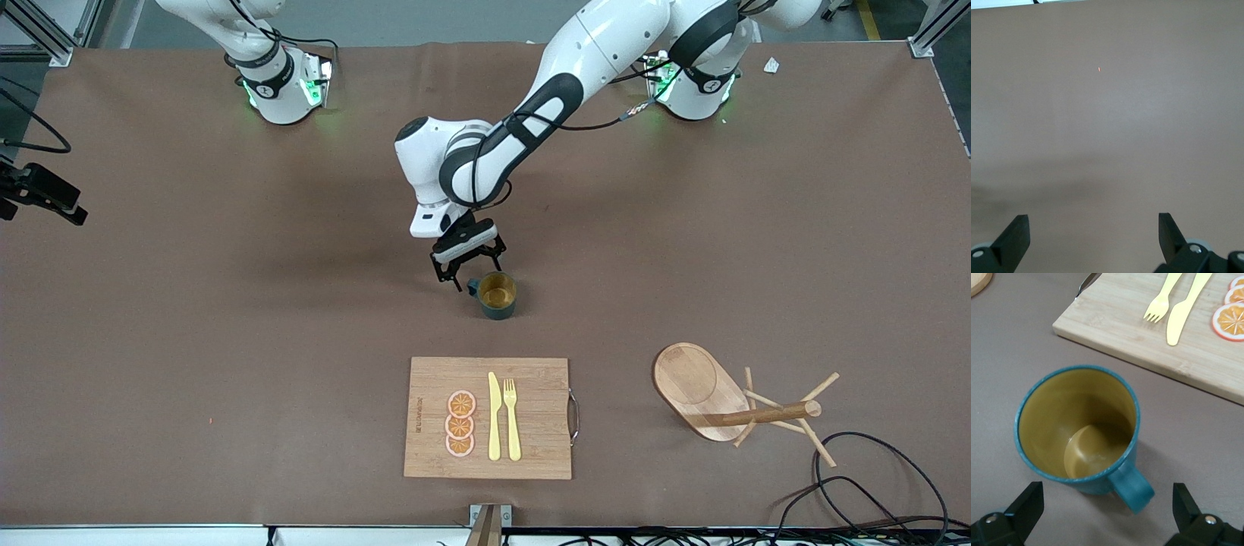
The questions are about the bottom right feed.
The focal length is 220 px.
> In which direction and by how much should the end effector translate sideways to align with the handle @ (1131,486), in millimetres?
16 millimetres right
